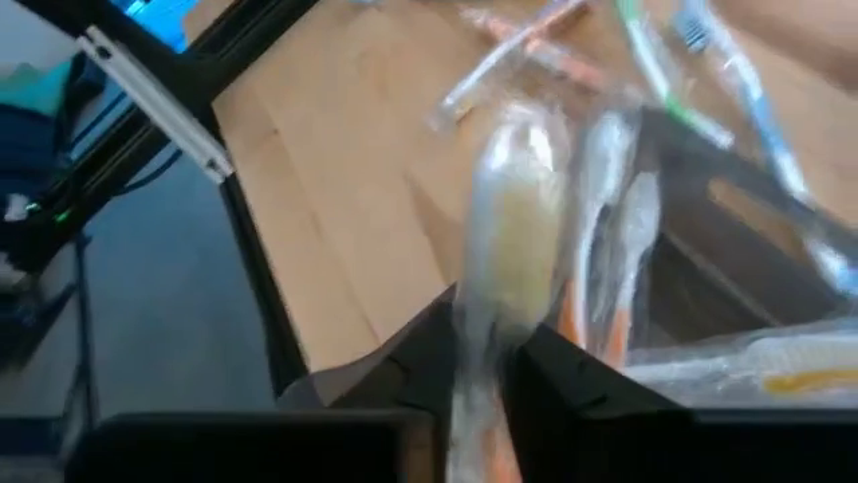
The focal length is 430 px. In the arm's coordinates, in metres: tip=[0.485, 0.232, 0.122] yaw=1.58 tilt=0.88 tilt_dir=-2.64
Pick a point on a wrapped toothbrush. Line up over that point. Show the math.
Wrapped toothbrush: at (510, 255)
Where the gripper would land: (584, 364)
Gap right in the picture ~ 0.017 m, after correcting for the viewing angle (in raw pixels, the point is left of the landing spot)
Gap up in the picture ~ 0.006 m
Picture right, in the arm's axes = (cos(yaw), sin(yaw)) = (cos(1.58), sin(1.58)) = (-0.009, 1.000)
Picture up, in the arm's axes = (-sin(yaw), cos(yaw)) = (-1.000, -0.009)
Move = gap right * picture right + gap up * picture up = 0.017 * (-0.009, 1.000) + 0.006 * (-1.000, -0.009) = (-0.006, 0.017) m
New position = tip + move = (0.485, 0.232) + (-0.006, 0.017) = (0.479, 0.249) m
Distance to move = sqrt((-0.006)**2 + 0.017**2) = 0.018 m
Lined up already (within 0.02 m)? 0.018 < 0.02, so yes
